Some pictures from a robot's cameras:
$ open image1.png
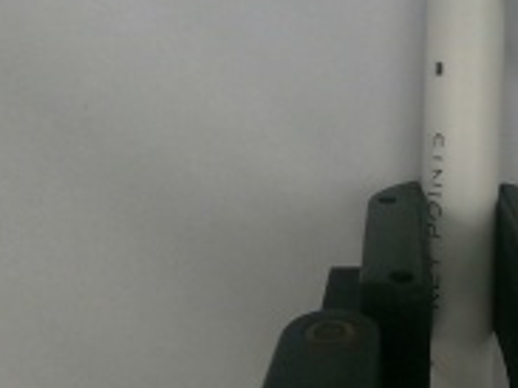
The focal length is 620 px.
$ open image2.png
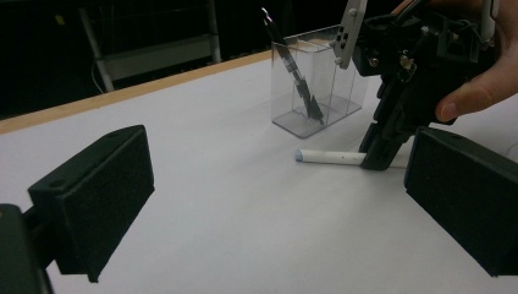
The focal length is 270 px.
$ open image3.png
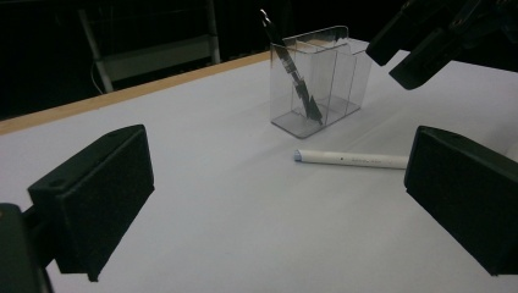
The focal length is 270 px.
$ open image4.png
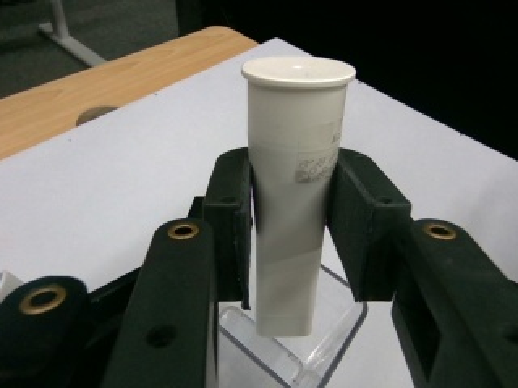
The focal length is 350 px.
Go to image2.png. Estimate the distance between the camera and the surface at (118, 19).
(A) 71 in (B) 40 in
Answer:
(A) 71 in
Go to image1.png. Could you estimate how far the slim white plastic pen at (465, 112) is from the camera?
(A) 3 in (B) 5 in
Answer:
(A) 3 in
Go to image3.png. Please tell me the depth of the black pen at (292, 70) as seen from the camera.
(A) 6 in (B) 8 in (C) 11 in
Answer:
(C) 11 in
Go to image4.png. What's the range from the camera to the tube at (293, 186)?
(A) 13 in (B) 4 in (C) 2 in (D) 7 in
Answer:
(B) 4 in
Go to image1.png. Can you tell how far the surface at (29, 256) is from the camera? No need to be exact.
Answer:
5 in.
